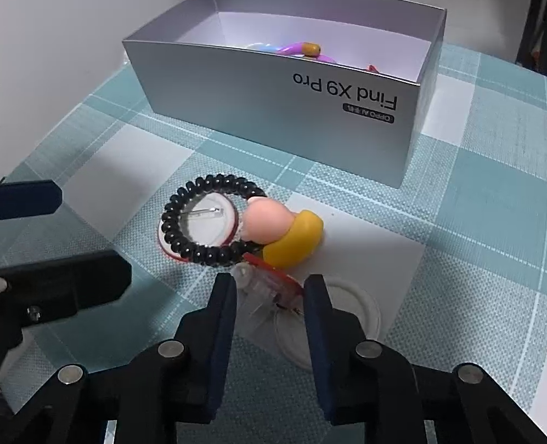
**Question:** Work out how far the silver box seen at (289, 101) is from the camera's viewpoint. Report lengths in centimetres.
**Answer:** approximately 15.3 centimetres

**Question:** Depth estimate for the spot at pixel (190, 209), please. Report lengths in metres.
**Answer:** approximately 0.170 metres

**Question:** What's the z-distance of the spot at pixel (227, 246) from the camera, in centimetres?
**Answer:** approximately 15.0 centimetres

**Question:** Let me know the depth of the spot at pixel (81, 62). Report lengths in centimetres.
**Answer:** approximately 81.2 centimetres

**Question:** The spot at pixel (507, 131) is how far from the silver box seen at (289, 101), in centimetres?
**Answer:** approximately 14.2 centimetres

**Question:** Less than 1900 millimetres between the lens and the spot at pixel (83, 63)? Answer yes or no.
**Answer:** yes

